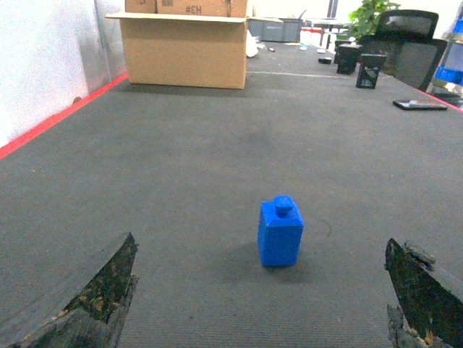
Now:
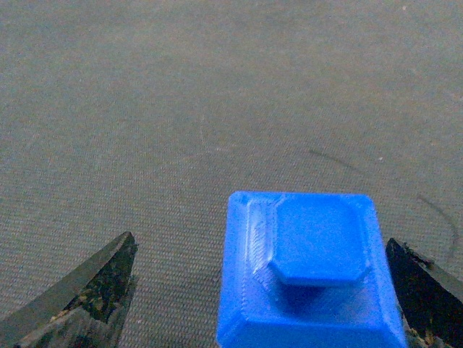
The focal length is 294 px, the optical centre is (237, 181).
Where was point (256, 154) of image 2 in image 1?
[255, 208]
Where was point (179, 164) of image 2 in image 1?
[225, 212]
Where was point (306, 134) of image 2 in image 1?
hidden
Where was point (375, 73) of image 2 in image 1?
[299, 177]
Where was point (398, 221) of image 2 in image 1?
[311, 226]
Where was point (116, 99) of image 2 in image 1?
[187, 189]
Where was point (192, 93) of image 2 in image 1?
[221, 186]
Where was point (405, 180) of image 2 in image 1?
[312, 214]
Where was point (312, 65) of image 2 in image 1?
[271, 174]
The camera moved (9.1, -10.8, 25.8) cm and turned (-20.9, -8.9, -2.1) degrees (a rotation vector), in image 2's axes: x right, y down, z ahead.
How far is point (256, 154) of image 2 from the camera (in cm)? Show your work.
In image 1: (255, 208)
Lens distortion: small
Corrected for the turn = (255, 208) rotated by (20.9, 8.9, 2.1) degrees = (305, 99)
Parallax in y = 99 - 154 = -55 px
Pixels from centre = 99 - 181 = -82 px
Depth = (focal length * move down - pixels from centre * move ahead) / parallax = (294 * (-10.8) - (-82) * 25.8) / (-55) = (-3175.2 - (-2115.6)) / (-55) = -1059.6 / (-55) = 19.3 cm
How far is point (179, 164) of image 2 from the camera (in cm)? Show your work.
In image 1: (225, 212)
Lens distortion: small
Corrected for the turn = (225, 212) rotated by (20.9, 8.9, 2.1) degrees = (273, 103)
Parallax in x = 273 - 179 = 94 px
Pixels from centre = 273 - 237 = 36 px
Depth = (focal length * move right - pixels from centre * move ahead) / parallax = (294 * 9.1 - 36 * 25.8) / 94 = (2675.4 - 928.8) / 94 = 1746.6 / 94 = 18.6 cm
